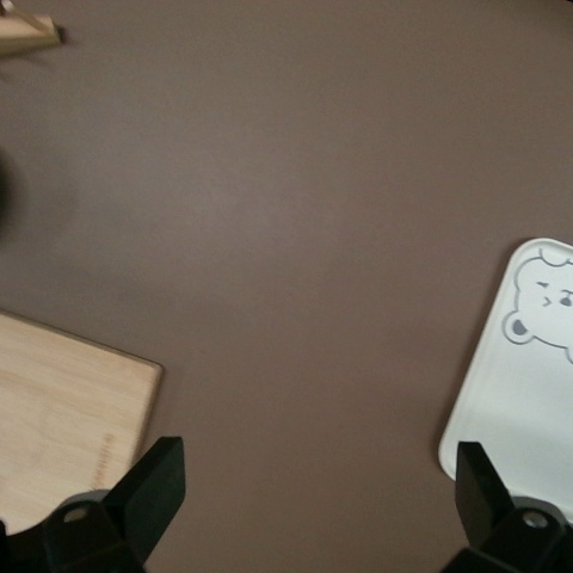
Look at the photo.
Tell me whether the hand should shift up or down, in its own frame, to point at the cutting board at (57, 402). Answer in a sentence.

Shift down.

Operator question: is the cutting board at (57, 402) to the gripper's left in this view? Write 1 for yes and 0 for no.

1

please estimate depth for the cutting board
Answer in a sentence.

I'd estimate 489 mm.

